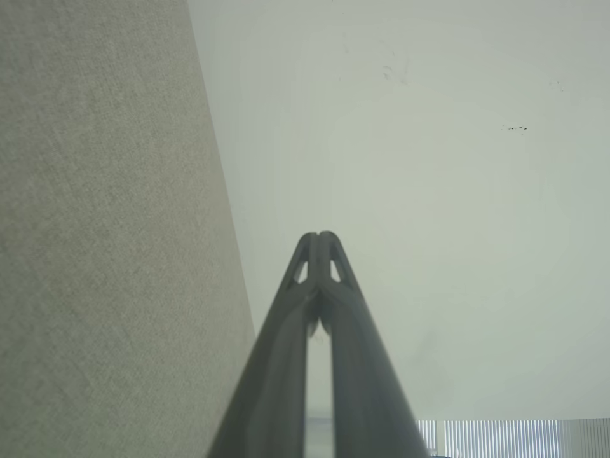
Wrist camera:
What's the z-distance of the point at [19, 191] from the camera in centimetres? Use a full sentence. From the lens, the point at [19, 191] is about 14.3 cm away.
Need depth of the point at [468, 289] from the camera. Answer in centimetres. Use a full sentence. By my estimate, the point at [468, 289] is 71.7 cm from the camera.
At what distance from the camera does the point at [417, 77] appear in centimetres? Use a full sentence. Measured from the camera, the point at [417, 77] is 49.7 cm away.
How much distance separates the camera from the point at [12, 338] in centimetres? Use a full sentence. In this image, the depth of the point at [12, 338] is roughly 14.2 cm.
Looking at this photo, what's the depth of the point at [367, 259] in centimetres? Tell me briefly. The depth of the point at [367, 259] is 73.2 cm.
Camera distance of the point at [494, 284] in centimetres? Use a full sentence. Measured from the camera, the point at [494, 284] is 70.0 cm away.
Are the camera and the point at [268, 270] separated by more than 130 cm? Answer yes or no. no
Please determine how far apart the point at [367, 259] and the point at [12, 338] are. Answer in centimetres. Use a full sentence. The point at [12, 338] lies at a distance from the point at [367, 259] of about 65.2 cm.
